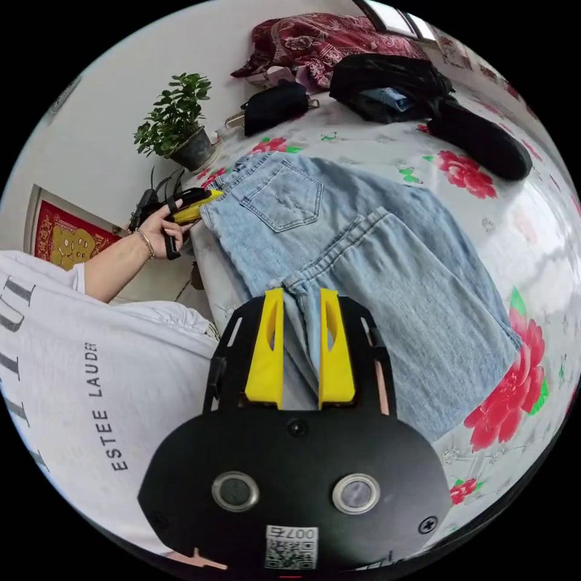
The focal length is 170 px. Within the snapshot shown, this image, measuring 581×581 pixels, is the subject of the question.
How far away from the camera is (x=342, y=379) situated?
6.4cm

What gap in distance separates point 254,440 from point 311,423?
19 millimetres

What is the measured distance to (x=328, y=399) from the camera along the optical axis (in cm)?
5.9

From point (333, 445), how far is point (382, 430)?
0.017m

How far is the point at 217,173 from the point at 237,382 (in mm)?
834

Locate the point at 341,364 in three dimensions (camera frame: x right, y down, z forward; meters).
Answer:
(0.022, 0.029, 0.070)

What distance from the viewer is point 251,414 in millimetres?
49

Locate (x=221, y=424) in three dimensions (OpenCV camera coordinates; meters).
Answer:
(-0.023, 0.042, 0.045)

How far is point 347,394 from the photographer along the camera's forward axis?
0.059 m

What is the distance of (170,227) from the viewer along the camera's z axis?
29.9 cm

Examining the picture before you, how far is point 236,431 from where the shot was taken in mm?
43

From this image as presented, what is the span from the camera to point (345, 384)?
6.2cm

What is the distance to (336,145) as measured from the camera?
34.0cm

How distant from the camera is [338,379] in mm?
64

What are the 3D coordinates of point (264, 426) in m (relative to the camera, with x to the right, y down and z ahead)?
(-0.009, 0.041, 0.045)
